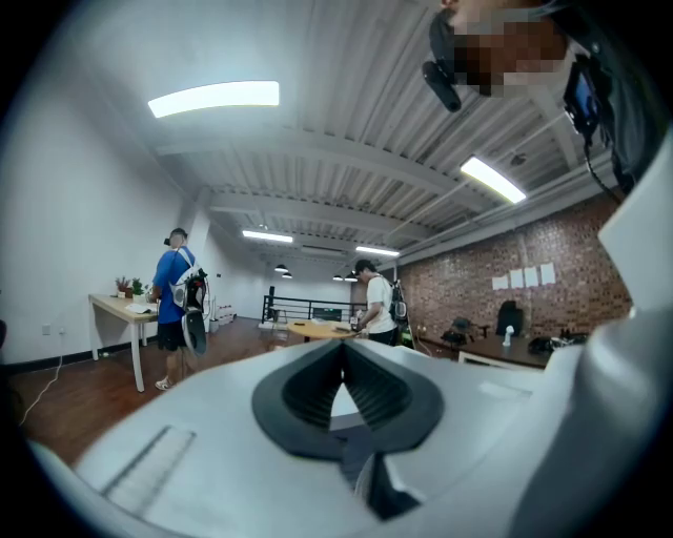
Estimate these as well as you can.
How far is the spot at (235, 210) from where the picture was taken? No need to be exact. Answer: roughly 2.4 m
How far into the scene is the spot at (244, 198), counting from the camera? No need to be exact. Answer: roughly 2.5 m
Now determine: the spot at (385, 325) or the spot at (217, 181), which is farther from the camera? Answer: the spot at (217, 181)
